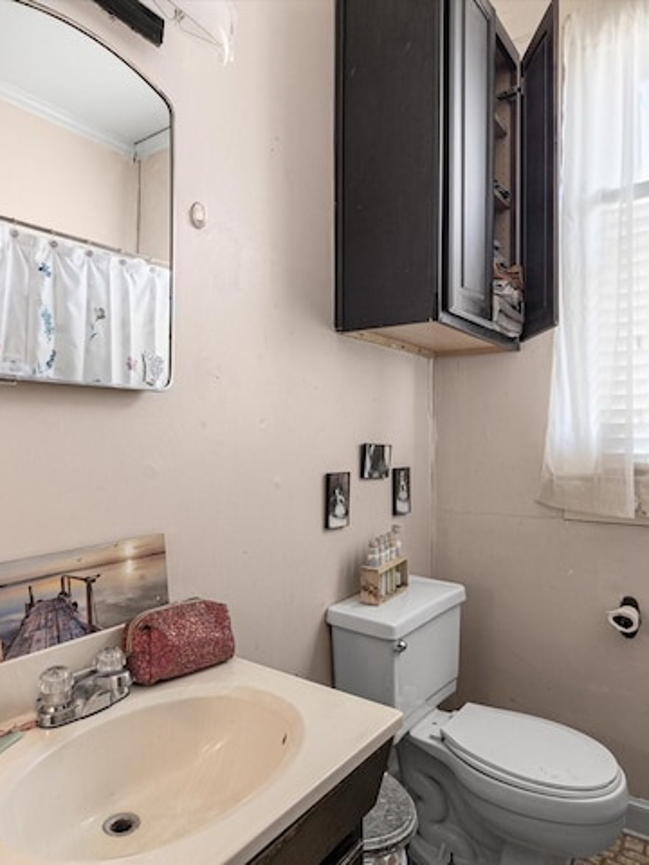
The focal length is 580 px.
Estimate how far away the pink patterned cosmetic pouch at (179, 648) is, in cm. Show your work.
Endpoints: (123, 652), (231, 622)
Actual size ≈ 20.6 cm
Size in pixels = √((231 - 123)² + (652 - 622)²) = 112 px
Depth = focal length × actual size / size in pixels = 580 × 20.6 / 112 = 106.7 cm
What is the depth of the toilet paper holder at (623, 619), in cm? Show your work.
Endpoints: (628, 595), (628, 639)
Actual size ≈ 13.3 cm
Size in pixels = 639 - 595 = 44 px
Depth = focal length × actual size / size in pixels = 580 × 13.3 / 44 = 175.3 cm
